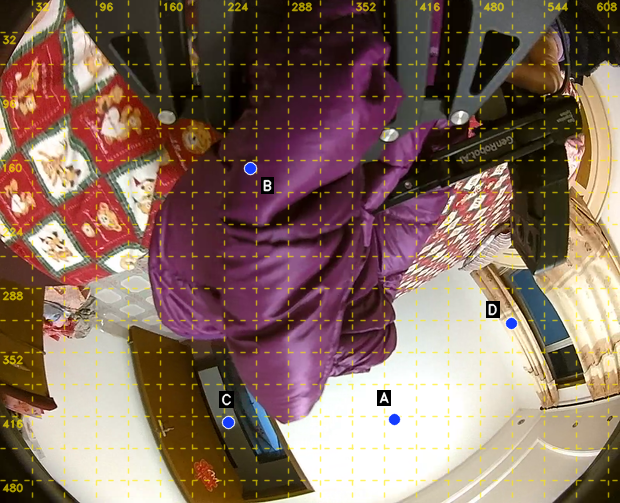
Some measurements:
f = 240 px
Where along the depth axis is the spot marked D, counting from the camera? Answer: 1.45 m
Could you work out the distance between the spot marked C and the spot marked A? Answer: 2.15 m
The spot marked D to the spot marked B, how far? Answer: 2.33 m
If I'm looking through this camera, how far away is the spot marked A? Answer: 1.54 m
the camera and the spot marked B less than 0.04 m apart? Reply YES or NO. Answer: NO
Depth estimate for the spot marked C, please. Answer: 2.26 m
